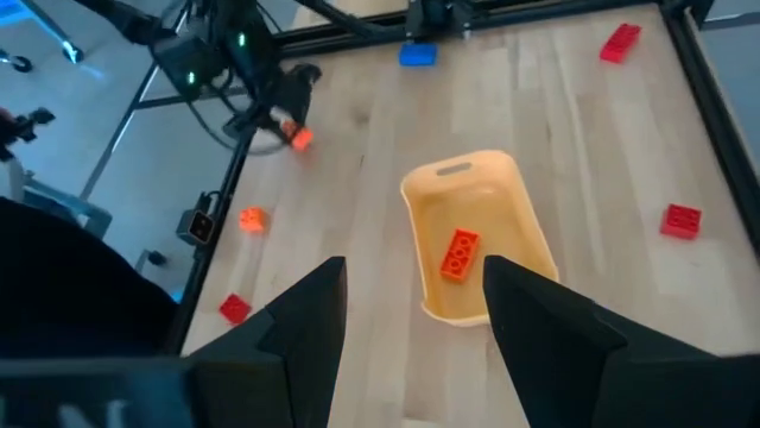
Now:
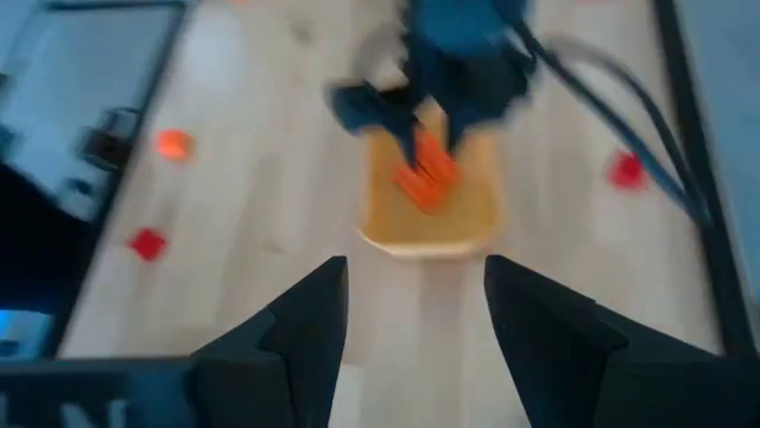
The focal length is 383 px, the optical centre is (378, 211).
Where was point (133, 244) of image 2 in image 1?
[222, 311]
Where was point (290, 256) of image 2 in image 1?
[361, 317]
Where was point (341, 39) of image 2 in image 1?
[394, 120]
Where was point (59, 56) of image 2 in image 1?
[141, 146]
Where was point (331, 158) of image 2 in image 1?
[393, 226]
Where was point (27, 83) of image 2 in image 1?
[115, 171]
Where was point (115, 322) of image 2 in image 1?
hidden
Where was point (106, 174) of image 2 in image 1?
[198, 249]
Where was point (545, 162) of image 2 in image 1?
[595, 218]
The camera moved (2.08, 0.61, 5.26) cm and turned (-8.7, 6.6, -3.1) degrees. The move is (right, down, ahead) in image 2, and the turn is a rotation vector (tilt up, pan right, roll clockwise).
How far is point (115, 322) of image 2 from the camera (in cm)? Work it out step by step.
Match in image 1: hidden, so can't triangulate
Estimated depth ≈ 46.5 cm
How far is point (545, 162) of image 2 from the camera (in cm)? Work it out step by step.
Match in image 1: (595, 218)
Lens distortion: small
With the camera's turn undone = (595, 218) rotated by (8.7, -6.6, 3.1) degrees = (542, 171)
Parallax in y = 171 - 162 = 9 px, too small to triangulate
Estimated depth ≈ 46.5 cm
